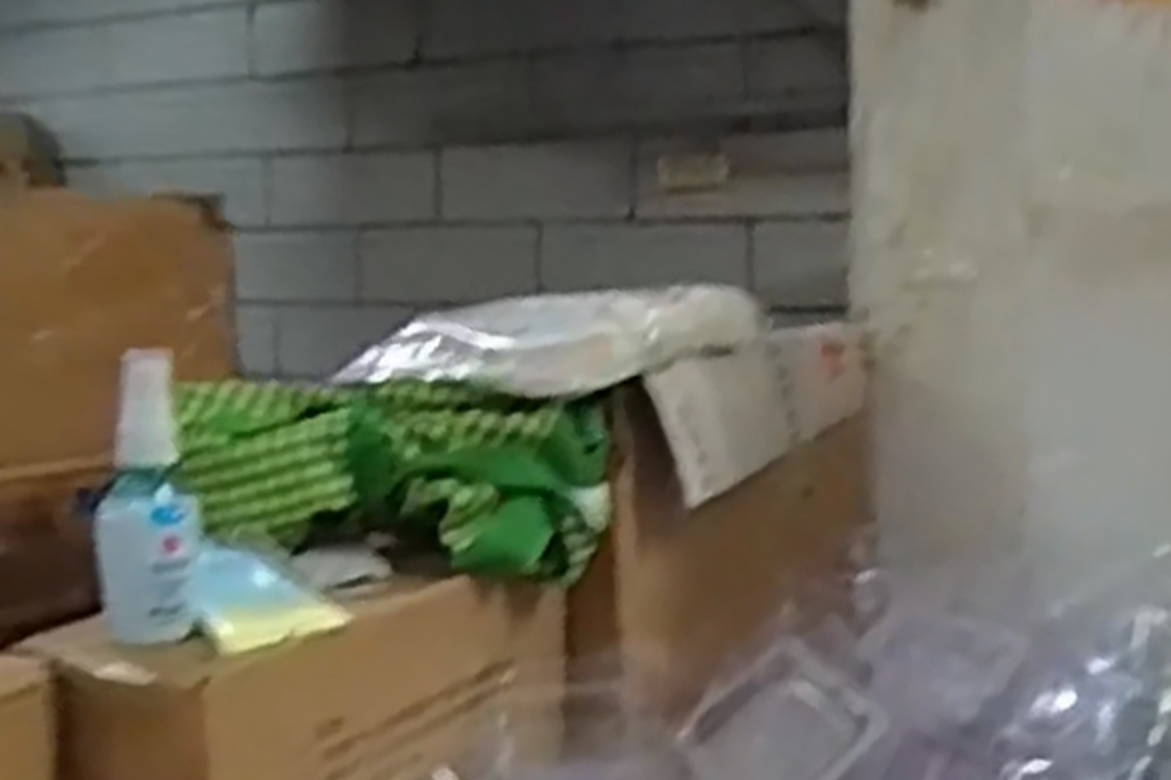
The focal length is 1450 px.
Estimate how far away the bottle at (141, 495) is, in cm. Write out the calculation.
Endpoints: (147, 348), (145, 644)
Physical size: about 12.0 cm
Size in the image = sqrt((147 - 145)^2 + (644 - 348)^2) = 296 px
Distance = focal length * physical size / size in the image = 1450 * 12.0 / 296 = 58.8 cm
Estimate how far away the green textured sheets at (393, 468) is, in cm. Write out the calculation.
Endpoints: (173, 468), (609, 504)
Physical size: about 21.7 cm
Size in the image = sqrt((609 - 173)^2 + (504 - 468)^2) = 437 px
Distance = focal length * physical size / size in the image = 1450 * 21.7 / 437 = 72.0 cm
